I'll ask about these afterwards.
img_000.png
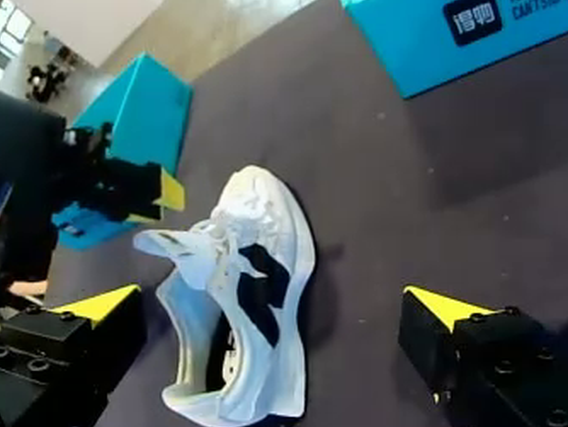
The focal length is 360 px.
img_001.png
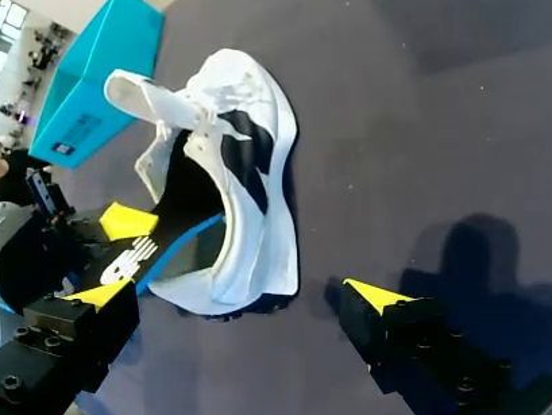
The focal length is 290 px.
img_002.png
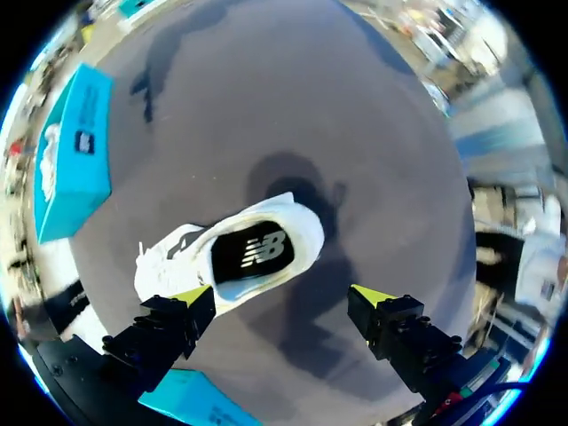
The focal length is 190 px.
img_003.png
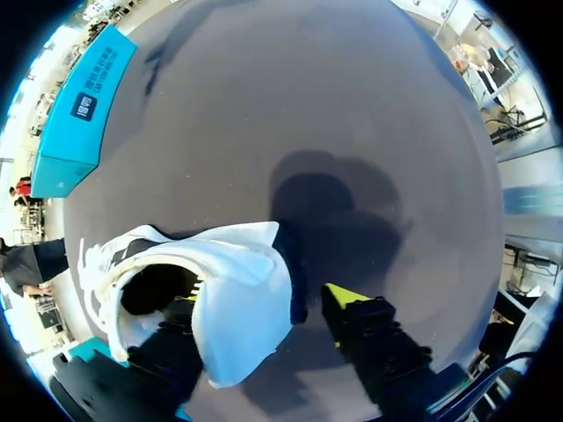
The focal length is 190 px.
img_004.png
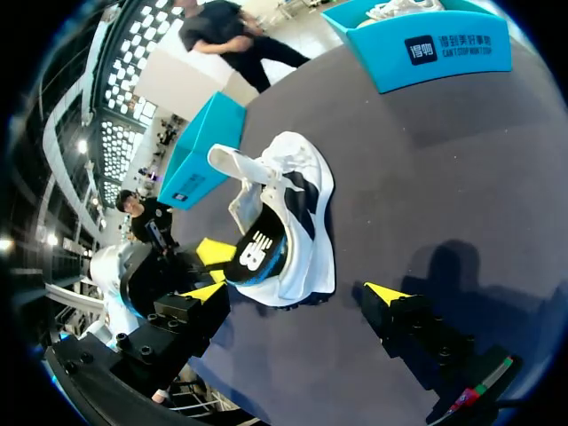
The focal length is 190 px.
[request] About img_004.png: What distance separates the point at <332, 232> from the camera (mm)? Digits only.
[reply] 266
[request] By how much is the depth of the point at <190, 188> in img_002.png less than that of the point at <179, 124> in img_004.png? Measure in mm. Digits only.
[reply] 5271
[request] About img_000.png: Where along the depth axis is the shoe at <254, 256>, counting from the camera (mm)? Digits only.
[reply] 337
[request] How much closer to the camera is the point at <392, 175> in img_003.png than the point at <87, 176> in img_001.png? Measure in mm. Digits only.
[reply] 403
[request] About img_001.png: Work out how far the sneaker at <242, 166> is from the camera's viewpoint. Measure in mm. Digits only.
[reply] 223
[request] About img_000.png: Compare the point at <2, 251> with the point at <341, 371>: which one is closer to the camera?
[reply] point at <2, 251>
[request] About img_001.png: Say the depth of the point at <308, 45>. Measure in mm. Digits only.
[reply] 293
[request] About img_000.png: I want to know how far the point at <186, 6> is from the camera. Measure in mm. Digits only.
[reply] 3975
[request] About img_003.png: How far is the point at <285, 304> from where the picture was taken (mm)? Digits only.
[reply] 87
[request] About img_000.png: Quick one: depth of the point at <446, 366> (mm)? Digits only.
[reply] 79
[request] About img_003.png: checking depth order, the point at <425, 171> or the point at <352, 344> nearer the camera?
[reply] point at <352, 344>
